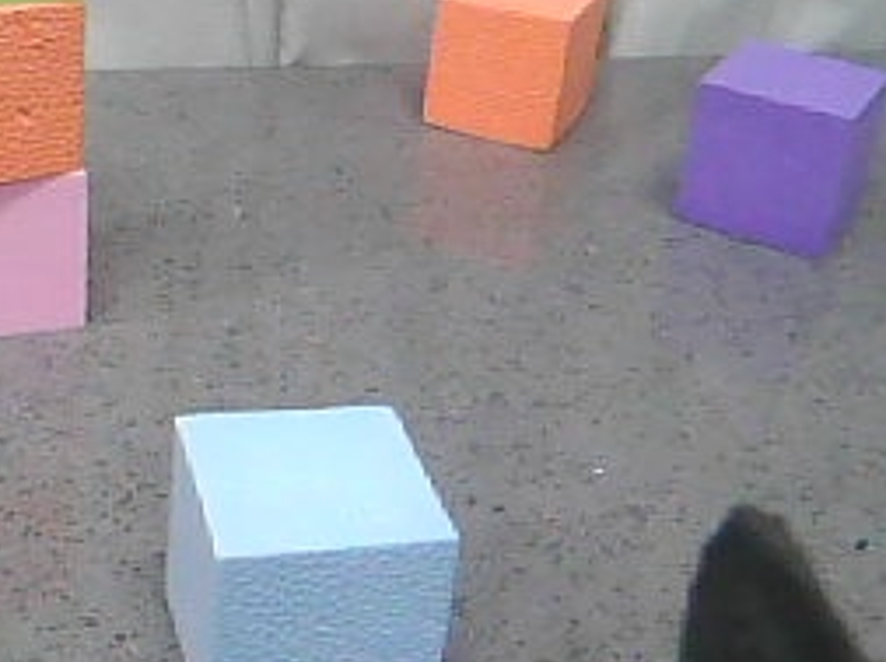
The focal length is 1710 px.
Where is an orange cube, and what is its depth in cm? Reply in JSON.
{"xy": [516, 22], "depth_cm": 72.5}
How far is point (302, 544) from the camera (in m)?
0.399
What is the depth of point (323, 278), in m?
0.637
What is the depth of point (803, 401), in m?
0.581
